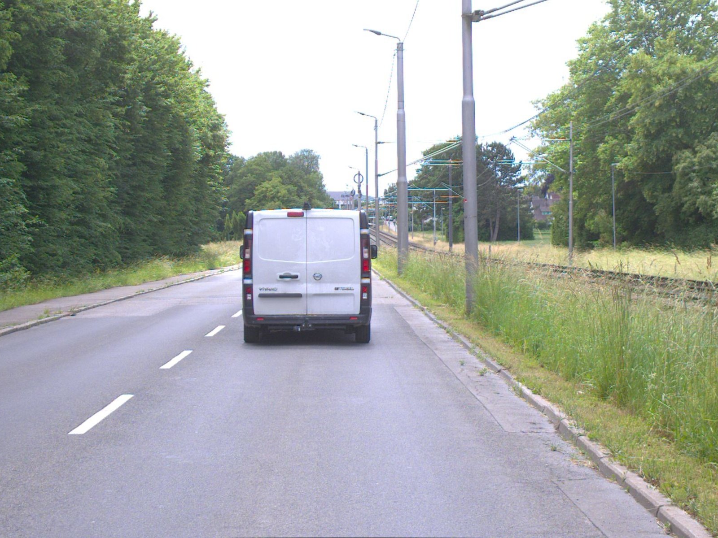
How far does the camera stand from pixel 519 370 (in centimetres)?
1737

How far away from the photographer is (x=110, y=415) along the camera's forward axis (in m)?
13.0

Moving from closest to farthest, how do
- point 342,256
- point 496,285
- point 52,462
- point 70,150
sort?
point 52,462
point 342,256
point 496,285
point 70,150

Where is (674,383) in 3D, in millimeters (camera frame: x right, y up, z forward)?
(2388, -863, 11651)

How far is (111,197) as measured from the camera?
62.5m

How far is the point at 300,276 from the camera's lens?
68.6ft

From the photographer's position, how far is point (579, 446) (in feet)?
37.5

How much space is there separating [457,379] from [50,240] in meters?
35.8

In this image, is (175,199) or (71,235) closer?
(71,235)

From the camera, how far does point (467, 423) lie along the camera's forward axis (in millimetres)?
12758

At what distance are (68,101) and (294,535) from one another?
42144 millimetres

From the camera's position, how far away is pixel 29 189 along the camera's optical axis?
1699 inches

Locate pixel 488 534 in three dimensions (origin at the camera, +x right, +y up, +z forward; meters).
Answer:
(0.68, -1.38, 8.08)

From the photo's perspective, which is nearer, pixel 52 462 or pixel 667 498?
pixel 667 498

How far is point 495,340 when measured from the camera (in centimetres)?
2161

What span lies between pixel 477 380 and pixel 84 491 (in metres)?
7.95

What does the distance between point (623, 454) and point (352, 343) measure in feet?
39.4

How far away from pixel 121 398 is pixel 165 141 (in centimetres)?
6080

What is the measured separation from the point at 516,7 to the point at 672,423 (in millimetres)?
15899

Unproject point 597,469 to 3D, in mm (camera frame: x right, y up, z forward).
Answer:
(1608, -1347, 10409)

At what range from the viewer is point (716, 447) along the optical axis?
9750mm

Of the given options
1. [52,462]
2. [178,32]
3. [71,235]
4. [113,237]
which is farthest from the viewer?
[178,32]

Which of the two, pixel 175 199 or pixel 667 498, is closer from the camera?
pixel 667 498
